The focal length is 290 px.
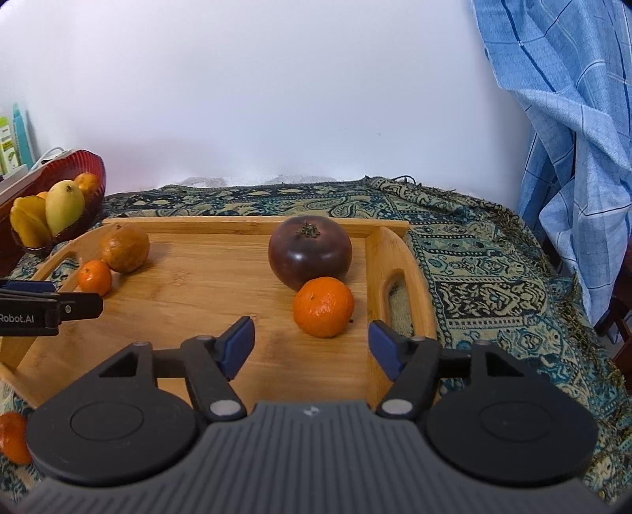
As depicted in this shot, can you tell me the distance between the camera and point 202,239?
0.300 m

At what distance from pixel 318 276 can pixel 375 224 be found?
0.100 meters

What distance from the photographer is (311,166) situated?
517 millimetres

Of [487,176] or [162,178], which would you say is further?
[162,178]

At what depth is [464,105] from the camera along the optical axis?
1.380 ft

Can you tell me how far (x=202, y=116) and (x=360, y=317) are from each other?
0.468 meters

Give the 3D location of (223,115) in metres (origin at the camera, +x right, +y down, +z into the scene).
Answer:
(-0.159, -0.246, 0.477)

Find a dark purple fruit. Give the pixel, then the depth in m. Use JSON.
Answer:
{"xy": [310, 253], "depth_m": 0.208}

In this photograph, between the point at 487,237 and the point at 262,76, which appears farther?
the point at 262,76

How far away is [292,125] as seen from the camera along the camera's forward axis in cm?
47.9

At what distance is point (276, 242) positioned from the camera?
222 millimetres

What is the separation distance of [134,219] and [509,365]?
38.3 cm

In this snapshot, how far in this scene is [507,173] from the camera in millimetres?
475

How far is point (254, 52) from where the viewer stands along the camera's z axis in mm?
409

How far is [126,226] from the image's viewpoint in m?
0.246

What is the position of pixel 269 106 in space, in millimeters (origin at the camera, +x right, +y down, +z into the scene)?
(-74, -251, 463)

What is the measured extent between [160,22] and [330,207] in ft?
1.570

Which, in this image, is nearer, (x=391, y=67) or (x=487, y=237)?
(x=487, y=237)
